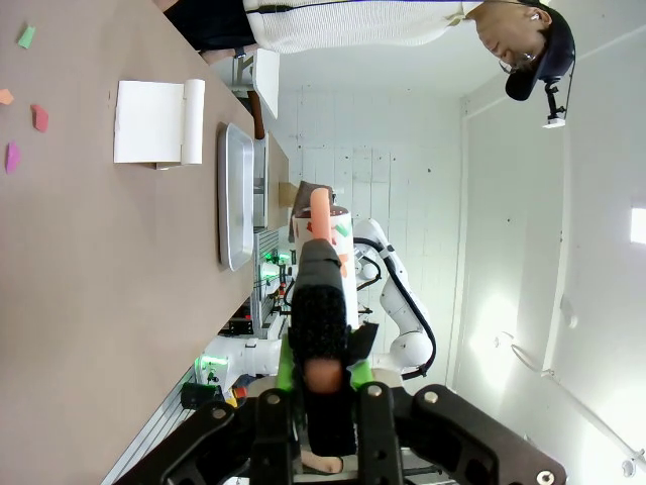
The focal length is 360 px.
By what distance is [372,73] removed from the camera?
3458 millimetres

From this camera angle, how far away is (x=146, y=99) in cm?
37.6

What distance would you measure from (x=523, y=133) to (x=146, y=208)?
9.820 feet

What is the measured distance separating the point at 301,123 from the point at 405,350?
336.5 cm

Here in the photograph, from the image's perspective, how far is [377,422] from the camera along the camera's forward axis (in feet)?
0.310

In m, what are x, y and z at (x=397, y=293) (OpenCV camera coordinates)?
(0.224, 0.108, 1.185)

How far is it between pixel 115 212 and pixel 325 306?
0.369 metres

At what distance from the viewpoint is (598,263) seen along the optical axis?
1.757 meters

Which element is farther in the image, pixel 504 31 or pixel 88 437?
pixel 504 31

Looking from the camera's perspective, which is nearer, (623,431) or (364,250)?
(364,250)

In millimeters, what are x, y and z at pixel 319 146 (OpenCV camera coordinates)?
(-111, -1279, 3924)

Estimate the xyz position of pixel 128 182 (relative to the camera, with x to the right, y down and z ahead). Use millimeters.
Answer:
(-255, -99, 408)

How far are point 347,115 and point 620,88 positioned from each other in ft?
9.663

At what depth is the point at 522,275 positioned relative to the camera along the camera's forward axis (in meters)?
2.679

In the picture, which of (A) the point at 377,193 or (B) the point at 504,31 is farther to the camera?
(A) the point at 377,193

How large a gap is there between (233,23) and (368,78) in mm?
3378

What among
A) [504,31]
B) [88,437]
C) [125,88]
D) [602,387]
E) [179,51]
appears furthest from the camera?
[602,387]

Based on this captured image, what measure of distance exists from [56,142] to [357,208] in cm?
384.8

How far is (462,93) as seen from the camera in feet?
12.042

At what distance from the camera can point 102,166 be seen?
0.344 m

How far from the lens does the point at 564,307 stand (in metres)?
2.090

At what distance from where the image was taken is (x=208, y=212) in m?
0.744

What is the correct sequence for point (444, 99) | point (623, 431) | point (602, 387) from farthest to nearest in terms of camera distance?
point (444, 99) → point (602, 387) → point (623, 431)
